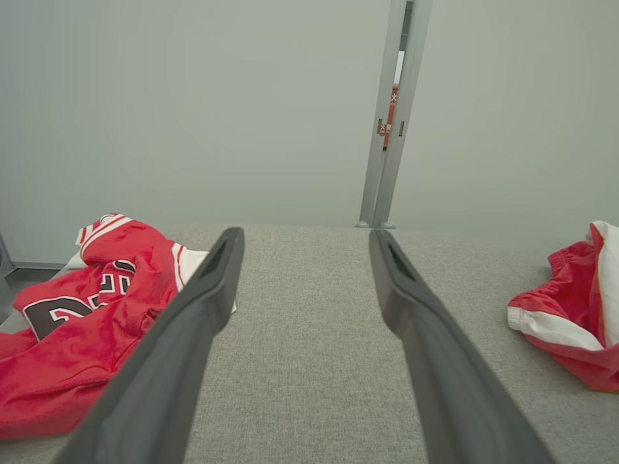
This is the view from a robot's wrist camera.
| point (512, 365) observed depth | 27.6 cm. |
| point (229, 137) z-depth | 70.3 cm. |
| deeper of point (250, 343) and point (538, 125) | Point (538, 125). |
| closer one (point (45, 321), point (127, 54)) | Point (45, 321). |
| point (596, 444) z distance from camera | 22.3 cm. |
| Euclidean point (538, 125)–point (512, 365) | 68.8 cm. |
